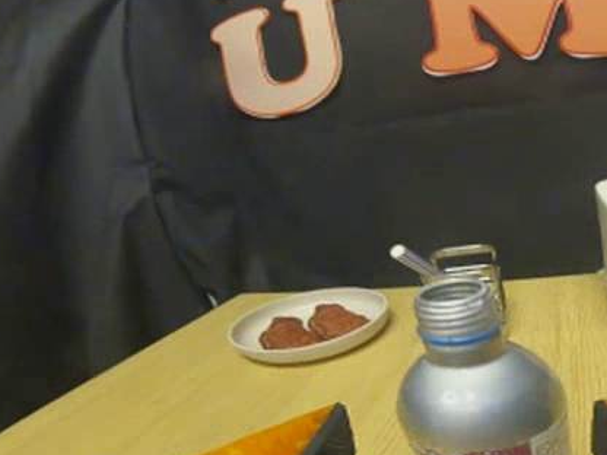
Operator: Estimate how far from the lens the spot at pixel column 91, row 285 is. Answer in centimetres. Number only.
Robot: 109
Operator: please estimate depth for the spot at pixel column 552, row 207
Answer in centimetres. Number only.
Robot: 65
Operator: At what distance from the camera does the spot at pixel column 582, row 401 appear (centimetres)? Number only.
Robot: 29
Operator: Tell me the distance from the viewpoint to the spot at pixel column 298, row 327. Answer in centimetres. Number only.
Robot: 61
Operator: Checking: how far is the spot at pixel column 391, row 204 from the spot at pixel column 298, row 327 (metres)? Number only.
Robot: 0.31
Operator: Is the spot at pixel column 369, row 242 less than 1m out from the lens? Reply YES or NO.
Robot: YES.
